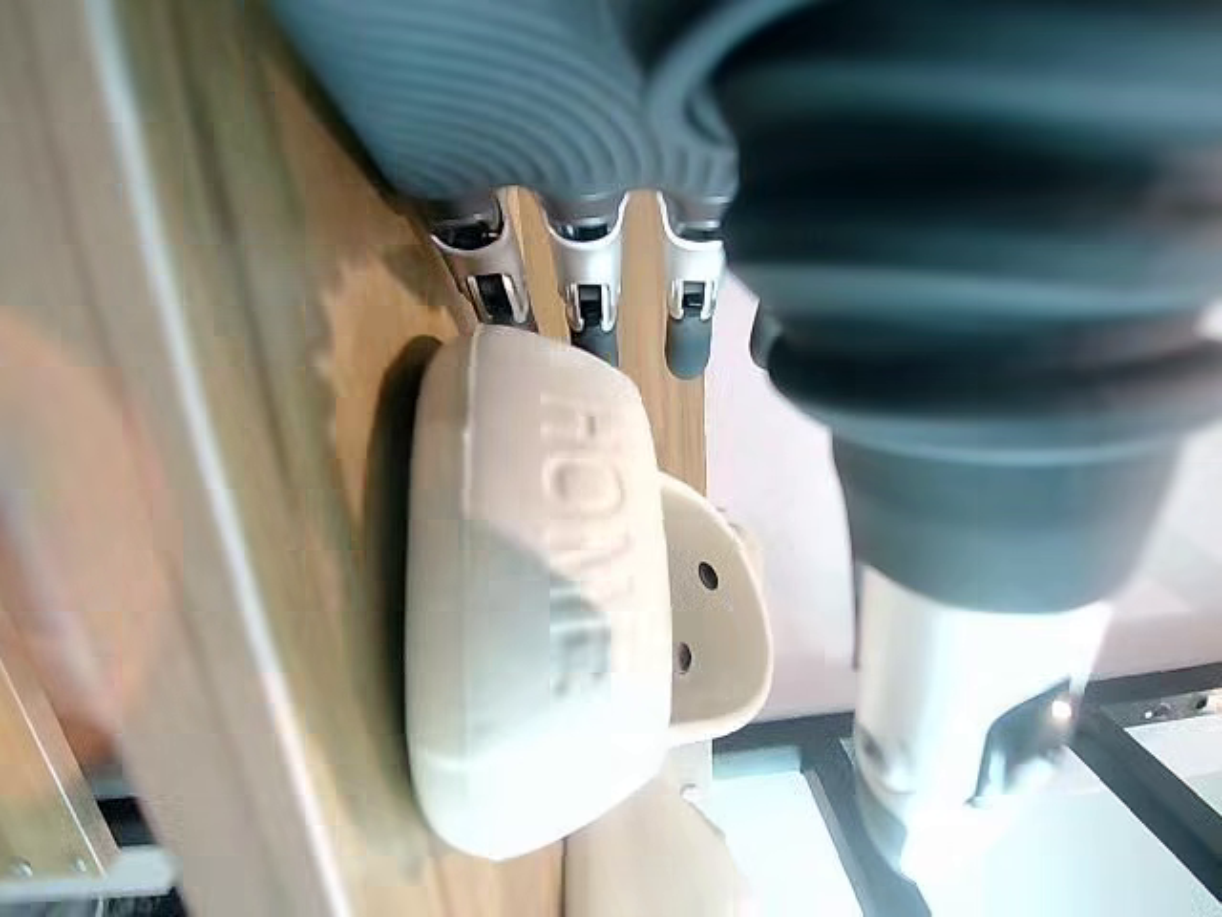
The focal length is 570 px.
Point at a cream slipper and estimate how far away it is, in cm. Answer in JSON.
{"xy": [537, 629], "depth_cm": 7.2}
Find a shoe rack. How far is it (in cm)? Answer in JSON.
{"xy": [210, 421], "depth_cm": 5.3}
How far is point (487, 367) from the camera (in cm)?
7.9
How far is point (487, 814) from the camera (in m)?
0.070
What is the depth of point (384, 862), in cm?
7.7
